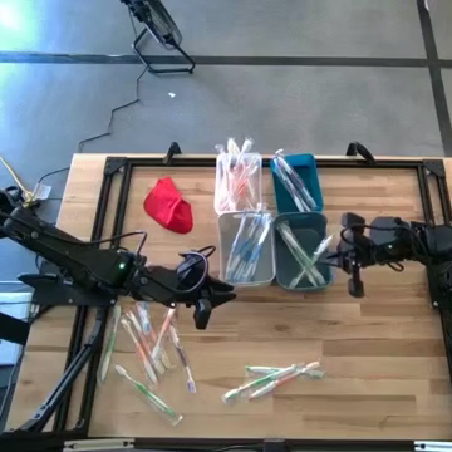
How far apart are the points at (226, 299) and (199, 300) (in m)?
0.089
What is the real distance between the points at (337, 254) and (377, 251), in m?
0.101
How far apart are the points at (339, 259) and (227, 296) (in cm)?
25.6
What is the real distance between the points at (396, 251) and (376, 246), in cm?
5.6
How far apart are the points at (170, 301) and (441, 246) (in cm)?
54.7
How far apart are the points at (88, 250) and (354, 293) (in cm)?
53.2
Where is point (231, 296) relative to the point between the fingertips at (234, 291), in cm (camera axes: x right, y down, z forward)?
-0.4, 0.8, -1.9
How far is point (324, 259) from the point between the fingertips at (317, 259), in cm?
2.4
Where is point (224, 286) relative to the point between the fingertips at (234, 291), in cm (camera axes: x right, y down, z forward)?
-2.2, -1.1, 0.0
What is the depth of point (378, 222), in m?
0.785
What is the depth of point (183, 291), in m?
0.800
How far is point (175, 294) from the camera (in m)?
0.793
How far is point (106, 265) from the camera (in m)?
0.744
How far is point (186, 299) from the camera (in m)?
0.808
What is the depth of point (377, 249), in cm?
84.3
